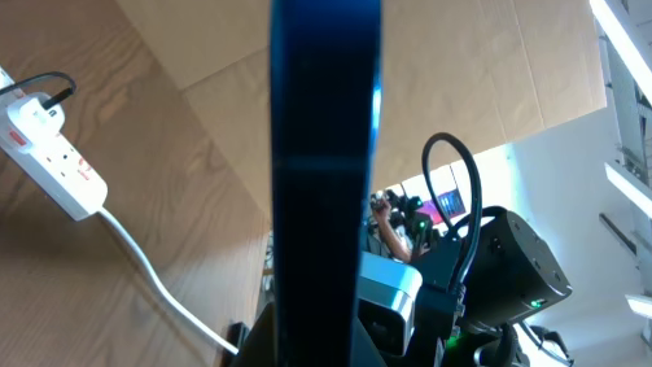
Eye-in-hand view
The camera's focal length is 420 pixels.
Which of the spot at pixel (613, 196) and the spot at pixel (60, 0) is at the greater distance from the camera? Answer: spot at pixel (613, 196)
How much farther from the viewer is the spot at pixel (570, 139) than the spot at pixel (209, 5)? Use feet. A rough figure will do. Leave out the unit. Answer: 11
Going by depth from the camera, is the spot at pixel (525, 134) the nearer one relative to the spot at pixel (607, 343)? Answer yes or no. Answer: yes
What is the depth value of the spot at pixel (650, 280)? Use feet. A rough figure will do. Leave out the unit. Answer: 15
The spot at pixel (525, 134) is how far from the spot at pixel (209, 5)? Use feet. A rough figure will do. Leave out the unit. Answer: 2
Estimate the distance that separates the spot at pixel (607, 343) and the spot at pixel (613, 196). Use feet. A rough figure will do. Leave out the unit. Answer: 6
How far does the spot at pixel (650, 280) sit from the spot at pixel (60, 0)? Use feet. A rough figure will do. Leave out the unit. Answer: 19
